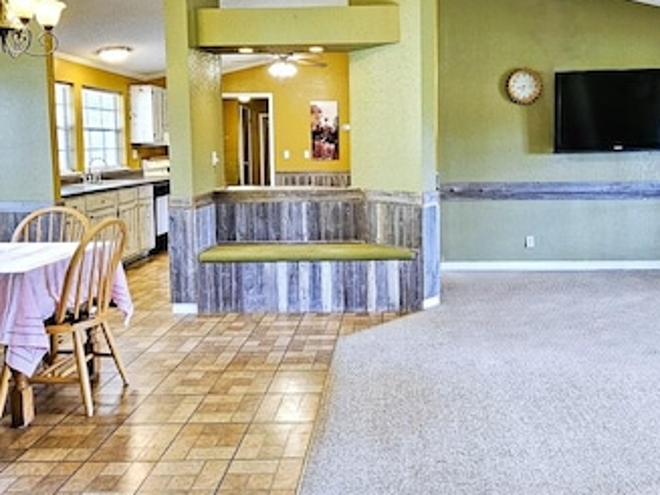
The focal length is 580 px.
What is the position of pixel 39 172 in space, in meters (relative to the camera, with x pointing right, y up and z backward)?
(-2.53, 0.70, -5.34)

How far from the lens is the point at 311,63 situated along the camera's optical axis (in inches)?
301

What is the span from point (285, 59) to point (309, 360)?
4275 mm

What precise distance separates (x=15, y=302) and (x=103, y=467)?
892 mm

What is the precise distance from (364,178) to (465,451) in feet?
9.71

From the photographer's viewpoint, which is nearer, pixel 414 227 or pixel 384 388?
pixel 384 388

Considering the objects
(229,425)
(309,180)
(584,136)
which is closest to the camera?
(229,425)

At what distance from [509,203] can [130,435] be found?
431cm

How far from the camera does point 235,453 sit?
2768mm

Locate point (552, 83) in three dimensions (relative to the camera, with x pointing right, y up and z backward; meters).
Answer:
(2.30, 1.70, -5.66)

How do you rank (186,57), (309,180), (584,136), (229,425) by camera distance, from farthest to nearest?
(309,180) → (584,136) → (186,57) → (229,425)

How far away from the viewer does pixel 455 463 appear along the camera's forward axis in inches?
101

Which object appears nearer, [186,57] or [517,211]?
[186,57]

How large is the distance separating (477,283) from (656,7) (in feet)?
11.0

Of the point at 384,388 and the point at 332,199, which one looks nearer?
the point at 384,388

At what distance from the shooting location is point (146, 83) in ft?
27.5

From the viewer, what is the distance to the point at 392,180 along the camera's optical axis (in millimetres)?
4824

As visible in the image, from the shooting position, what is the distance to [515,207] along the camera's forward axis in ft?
19.6

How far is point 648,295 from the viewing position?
16.2 ft

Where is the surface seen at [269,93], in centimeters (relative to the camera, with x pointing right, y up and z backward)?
(-90, 238, -878)

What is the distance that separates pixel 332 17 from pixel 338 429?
124 inches

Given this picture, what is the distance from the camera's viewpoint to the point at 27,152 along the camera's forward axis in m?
5.31

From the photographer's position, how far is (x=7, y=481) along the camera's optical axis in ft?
8.74
